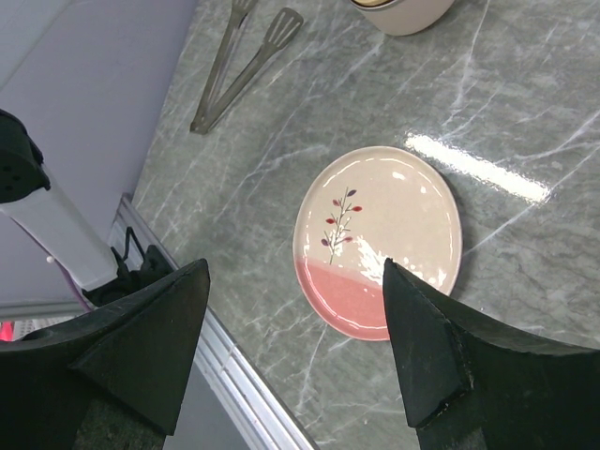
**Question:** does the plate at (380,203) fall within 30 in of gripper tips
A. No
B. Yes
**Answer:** B. Yes

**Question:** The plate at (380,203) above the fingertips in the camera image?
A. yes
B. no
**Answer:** A. yes

